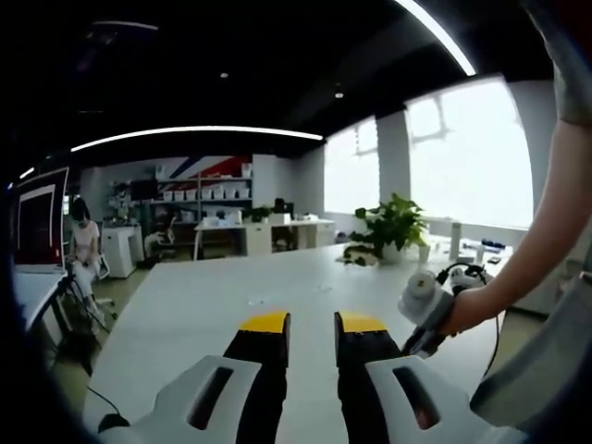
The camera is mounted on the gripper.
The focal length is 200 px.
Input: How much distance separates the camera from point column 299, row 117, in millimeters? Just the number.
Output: 3621
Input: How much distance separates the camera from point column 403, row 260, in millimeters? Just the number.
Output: 1001
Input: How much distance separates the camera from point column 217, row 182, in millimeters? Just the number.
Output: 4974
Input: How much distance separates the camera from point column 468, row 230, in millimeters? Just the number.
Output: 1735
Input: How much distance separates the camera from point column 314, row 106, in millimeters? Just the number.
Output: 3132
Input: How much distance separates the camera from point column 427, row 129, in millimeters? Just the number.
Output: 2050
